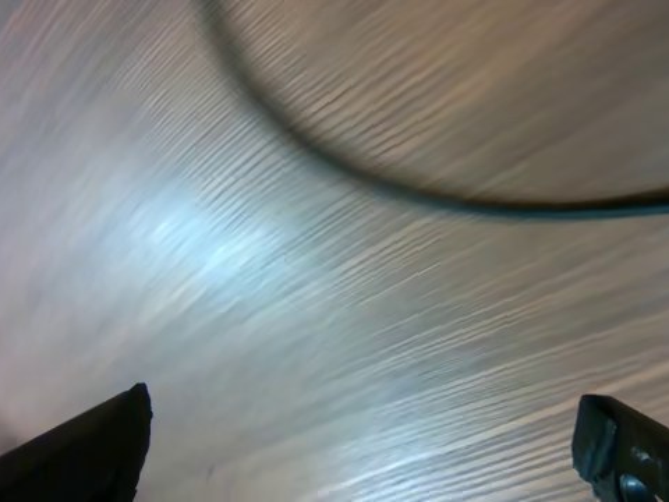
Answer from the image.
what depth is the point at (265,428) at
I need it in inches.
About 9.3 inches
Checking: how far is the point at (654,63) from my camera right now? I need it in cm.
About 13.4 centimetres
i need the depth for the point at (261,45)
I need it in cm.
About 17.7 centimetres
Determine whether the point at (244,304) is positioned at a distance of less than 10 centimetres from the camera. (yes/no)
No
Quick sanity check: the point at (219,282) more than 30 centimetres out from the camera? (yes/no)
No
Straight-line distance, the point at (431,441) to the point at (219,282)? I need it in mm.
About 123 millimetres
